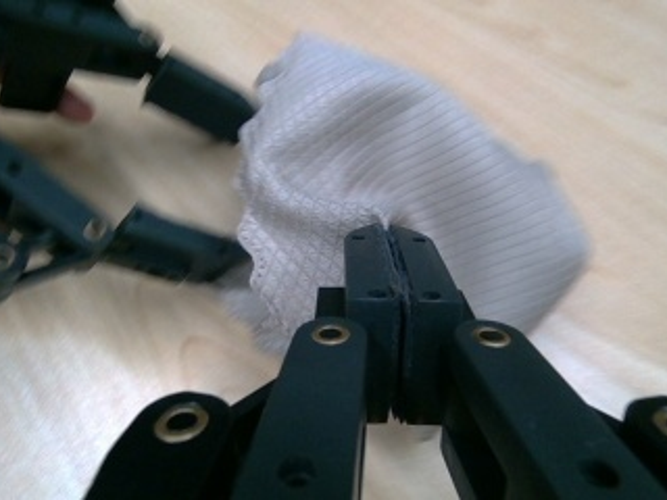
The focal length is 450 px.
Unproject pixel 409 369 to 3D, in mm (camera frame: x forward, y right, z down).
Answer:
(79, 13, 21)

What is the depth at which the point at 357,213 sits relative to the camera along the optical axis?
12.6 centimetres

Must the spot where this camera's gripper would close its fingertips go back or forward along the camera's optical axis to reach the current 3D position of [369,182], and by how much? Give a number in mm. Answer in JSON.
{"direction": "forward", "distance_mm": 19}

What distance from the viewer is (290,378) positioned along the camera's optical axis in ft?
0.202

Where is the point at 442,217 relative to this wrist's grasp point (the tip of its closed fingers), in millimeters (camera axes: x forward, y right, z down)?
(11, 18, -15)

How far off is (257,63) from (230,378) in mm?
152

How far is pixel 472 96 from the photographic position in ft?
0.688

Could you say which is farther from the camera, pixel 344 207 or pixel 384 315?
pixel 344 207

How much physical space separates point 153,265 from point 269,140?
51 mm

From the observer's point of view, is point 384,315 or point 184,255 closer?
point 384,315

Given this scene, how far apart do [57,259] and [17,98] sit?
0.290 ft

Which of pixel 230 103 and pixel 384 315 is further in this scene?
pixel 230 103

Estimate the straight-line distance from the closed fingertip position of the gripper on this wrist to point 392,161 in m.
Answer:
0.036

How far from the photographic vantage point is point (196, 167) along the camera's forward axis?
190 mm

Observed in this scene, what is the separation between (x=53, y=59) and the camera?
0.148 m

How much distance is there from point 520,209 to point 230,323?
100 millimetres

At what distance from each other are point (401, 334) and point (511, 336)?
0.062 ft

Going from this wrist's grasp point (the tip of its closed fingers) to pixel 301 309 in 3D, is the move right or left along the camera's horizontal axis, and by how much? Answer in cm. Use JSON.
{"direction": "left", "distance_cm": 2.1}

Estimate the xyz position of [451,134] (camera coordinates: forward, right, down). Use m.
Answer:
(0.123, 0.032, -0.032)

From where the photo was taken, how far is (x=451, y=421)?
7.6cm

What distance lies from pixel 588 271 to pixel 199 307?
0.142m

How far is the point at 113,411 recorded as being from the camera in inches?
5.63

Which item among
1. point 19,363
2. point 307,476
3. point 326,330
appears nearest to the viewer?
point 307,476

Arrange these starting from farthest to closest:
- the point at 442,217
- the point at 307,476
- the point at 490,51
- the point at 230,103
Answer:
the point at 490,51
the point at 230,103
the point at 442,217
the point at 307,476

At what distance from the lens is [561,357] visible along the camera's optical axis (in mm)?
149

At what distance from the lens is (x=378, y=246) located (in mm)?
98

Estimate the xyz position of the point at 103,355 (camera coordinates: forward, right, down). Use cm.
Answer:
(15.2, -7.6, 3.5)
